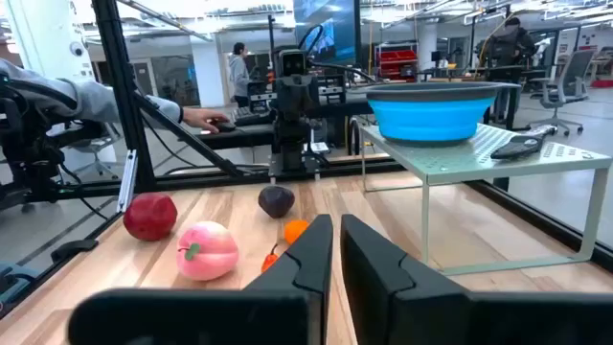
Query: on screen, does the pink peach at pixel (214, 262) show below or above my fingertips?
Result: below
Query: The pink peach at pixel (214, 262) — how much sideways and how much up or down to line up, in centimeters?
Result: 12.9 centimeters to the left; 18.0 centimeters down
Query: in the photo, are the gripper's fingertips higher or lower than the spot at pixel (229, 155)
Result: lower
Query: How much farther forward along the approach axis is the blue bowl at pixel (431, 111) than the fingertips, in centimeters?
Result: approximately 30.7 centimeters
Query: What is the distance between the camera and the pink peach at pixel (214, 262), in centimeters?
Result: approximately 38.5 centimeters
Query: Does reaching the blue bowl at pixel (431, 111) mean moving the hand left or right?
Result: right
